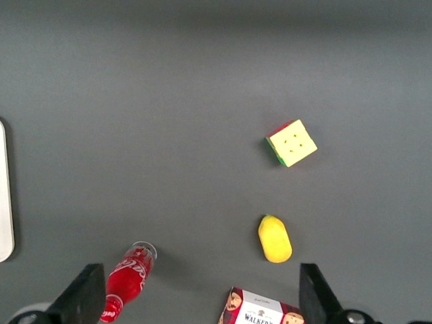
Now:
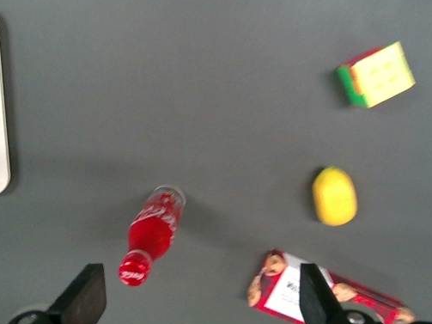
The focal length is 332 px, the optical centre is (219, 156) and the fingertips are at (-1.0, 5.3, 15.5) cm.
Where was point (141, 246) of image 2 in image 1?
[115, 292]
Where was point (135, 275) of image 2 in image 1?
[108, 313]
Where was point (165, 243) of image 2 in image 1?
[135, 289]
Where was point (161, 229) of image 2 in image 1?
[132, 277]
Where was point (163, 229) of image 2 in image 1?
[134, 277]
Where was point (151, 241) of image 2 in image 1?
[123, 287]
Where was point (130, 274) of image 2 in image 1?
[105, 313]
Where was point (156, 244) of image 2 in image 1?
[128, 290]
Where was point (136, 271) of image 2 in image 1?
[109, 310]
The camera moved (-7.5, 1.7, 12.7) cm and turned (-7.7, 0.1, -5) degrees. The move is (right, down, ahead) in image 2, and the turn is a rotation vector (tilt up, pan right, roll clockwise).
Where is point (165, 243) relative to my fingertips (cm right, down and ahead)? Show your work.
In image 1: (135, 289)
Lens distortion: small
Without the rotation = (135, 289) rotated by (7.7, -0.1, 5) degrees = (129, 232)
Disparity in x = 129 − 165 = -36 px
Pixels from centre = 129 − 219 = -90 px
Depth = (focal length × move right − pixels from centre × move ahead) / disparity = (332 × (-7.5) − (-90) × 12.7) / (-36) = (-2490 − (-1143)) / (-36) = -1347 / (-36) = 37.4 cm
Right of the camera = (x − centre x) × depth / focal length = (165 − 219) × 37.4 / 332 = -6.1 cm
Down from the camera = (y − centre y) × depth / focal length = (243 − 156) × 37.4 / 332 = 9.8 cm
From the fingertips = (right, down, depth) − fingertips = (-6.1, 9.8, 37.4) − (-1.0, 5.3, 15.5) = (-5.1, 4.5, 21.9) cm
Would closing now pinch that exact spot? no
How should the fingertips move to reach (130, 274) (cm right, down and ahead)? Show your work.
In image 1: (105, 313)
Lens distortion: small
Without the rotation = (105, 313) rotated by (7.7, -0.1, 5) degrees = (99, 252)
Disparity in x = 99 − 130 = -31 px
Pixels from centre = 99 − 219 = -120 px
Depth = (focal length × move right − pixels from centre × move ahead) / disparity = (332 × (-7.5) − (-120) × 12.7) / (-31) = (-2490 − (-1524)) / (-31) = -966 / (-31) = 31.2 cm
Right of the camera ≈ -8.5 cm
Down from the camera ≈ 11.3 cm
From the fingertips = (right, down, depth) − fingertips = (-8.5, 11.3, 31.2) − (-1.0, 5.3, 15.5) = (-7.5, 6.0, 15.7) cm
Would closing now pinch that exact spot? no
